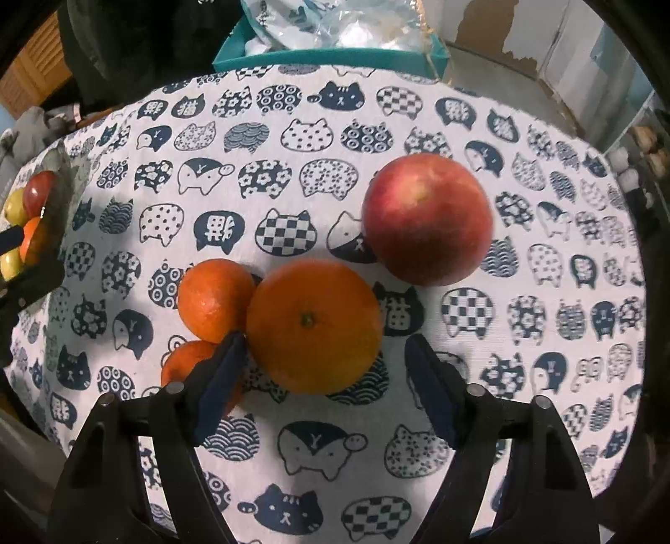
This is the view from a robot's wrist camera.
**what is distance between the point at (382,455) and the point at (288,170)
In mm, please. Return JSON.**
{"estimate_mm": 200}

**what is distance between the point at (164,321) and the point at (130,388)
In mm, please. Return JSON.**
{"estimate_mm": 59}

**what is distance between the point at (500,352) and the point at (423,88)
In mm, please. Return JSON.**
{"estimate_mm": 226}

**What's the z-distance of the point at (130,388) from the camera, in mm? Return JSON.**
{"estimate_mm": 131}

